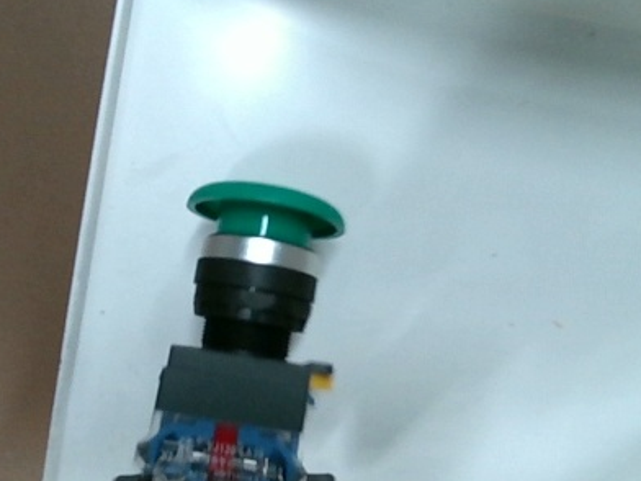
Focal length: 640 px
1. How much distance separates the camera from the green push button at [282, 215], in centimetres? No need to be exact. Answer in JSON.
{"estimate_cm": 17}
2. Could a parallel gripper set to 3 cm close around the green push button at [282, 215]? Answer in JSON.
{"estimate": true}
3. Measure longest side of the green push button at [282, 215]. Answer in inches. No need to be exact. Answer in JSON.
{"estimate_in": 2}
